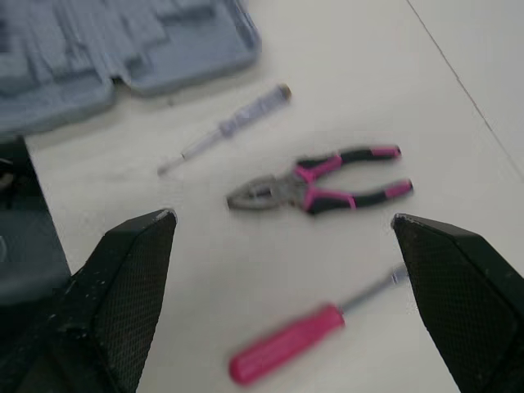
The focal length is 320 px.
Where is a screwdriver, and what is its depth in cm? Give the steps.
Pixel: (260, 359)
Edges: (313, 313), (326, 336)
Apparent size = sqrt((326 - 313)^2 + (336 - 313)^2) = 26 px
Real size ≈ 1.8 cm
Distance = focal length * real size / apparent size = 320 * 1.8 / 26 = 22.2 cm
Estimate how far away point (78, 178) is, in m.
0.238
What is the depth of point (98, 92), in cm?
23.3
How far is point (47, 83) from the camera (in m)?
0.246
